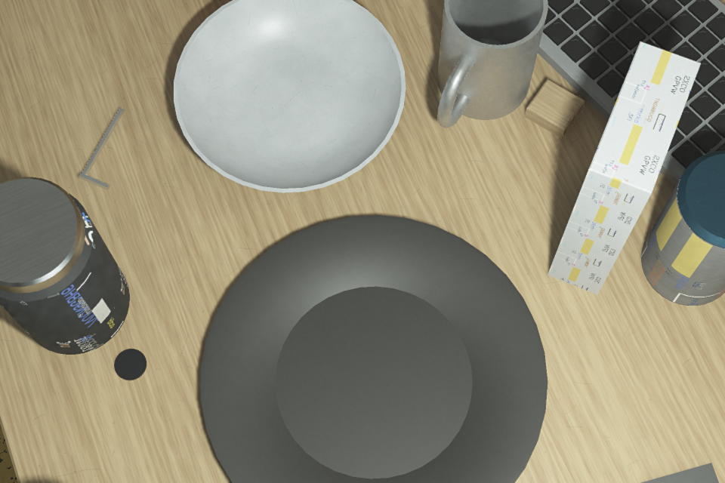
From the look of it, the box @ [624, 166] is 70 cm from the camera.
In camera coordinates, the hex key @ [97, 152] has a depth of 91 cm.
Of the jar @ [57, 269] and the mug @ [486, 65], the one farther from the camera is the mug.
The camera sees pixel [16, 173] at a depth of 91 cm.
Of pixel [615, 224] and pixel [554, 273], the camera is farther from pixel [554, 273].
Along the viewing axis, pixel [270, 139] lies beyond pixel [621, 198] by 19 cm.
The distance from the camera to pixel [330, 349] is 85 cm.
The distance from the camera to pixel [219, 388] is 83 cm.
